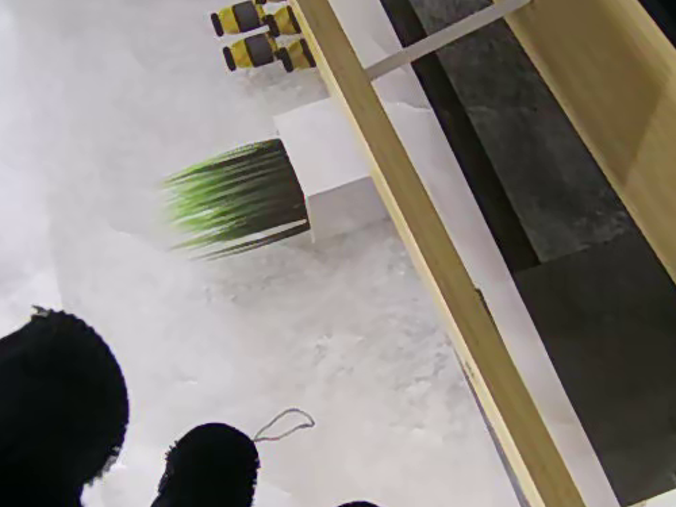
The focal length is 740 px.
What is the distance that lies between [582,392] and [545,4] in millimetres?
256

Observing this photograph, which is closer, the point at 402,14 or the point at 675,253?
the point at 675,253

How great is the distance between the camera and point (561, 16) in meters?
0.431

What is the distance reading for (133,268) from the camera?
0.585 meters

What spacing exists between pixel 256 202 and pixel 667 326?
1.026 ft

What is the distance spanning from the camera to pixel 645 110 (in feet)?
1.288

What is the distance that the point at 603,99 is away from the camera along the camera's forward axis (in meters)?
0.430

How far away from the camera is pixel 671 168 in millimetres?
395

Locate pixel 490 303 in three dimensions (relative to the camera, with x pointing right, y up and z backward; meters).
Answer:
(0.109, -0.038, -0.560)

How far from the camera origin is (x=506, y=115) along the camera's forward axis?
623mm

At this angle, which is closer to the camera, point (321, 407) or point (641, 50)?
point (641, 50)

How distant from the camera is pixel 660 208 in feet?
1.380

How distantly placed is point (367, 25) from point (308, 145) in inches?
5.90

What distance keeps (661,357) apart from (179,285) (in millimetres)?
351

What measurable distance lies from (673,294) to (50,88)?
538mm

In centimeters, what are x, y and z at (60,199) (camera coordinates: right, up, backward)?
(-23.8, 4.7, -61.3)

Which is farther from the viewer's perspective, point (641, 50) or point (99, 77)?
point (99, 77)

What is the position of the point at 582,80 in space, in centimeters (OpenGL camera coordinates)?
(13.4, 9.5, -44.3)

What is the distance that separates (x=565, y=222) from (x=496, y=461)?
0.188 metres

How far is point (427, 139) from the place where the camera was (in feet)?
2.040

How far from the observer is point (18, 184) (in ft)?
2.036
